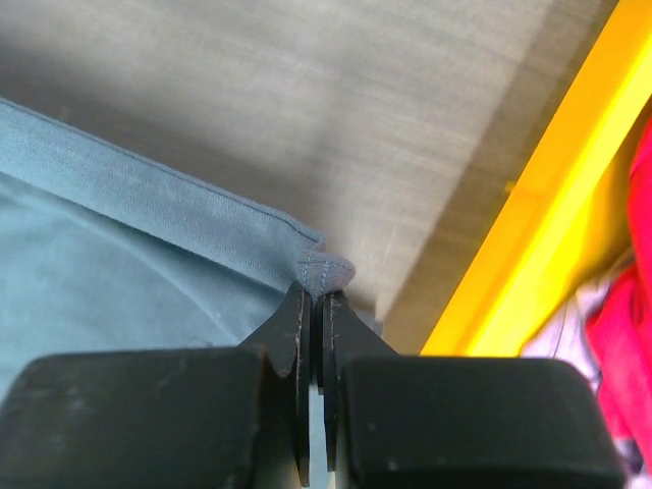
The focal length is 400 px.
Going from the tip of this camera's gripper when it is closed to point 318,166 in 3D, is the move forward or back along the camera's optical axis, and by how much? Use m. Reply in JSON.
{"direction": "forward", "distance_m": 0.058}

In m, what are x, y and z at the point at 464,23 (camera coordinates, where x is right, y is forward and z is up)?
(0.067, 0.195, 0.109)

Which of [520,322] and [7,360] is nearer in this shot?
[7,360]

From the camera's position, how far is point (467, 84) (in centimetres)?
20.2

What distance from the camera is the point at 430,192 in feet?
0.705

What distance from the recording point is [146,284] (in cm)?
19.0

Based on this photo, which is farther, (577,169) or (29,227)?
(29,227)

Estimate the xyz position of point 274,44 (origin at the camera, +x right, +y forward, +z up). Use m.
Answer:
(-0.026, 0.192, 0.097)

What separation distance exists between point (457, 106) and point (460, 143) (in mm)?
19

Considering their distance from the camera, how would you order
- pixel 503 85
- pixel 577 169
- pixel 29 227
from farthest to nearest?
1. pixel 503 85
2. pixel 29 227
3. pixel 577 169

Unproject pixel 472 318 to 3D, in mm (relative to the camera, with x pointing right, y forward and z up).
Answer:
(65, 179, -33)

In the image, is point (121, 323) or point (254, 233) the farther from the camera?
point (121, 323)

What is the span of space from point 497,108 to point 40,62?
22.6 cm

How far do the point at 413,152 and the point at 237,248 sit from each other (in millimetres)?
108

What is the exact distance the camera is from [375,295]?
0.228 meters

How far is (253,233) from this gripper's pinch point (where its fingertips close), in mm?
34

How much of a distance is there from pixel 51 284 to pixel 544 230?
0.222 m

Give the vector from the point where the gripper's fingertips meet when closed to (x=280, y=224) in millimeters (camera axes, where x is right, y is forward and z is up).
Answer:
(-15, 2, 25)

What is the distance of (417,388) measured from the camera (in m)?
0.033

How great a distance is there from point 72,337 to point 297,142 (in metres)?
0.150

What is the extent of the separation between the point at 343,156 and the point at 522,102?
0.097 metres

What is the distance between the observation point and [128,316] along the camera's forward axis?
19.4 cm

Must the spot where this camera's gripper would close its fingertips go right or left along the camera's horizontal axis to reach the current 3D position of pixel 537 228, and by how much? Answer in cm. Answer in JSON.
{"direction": "right", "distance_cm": 8.8}

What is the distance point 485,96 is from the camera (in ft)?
0.670

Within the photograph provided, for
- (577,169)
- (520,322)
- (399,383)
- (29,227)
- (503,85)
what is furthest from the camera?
(520,322)

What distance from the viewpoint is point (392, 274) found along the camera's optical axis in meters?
0.225

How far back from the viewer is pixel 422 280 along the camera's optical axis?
0.745ft
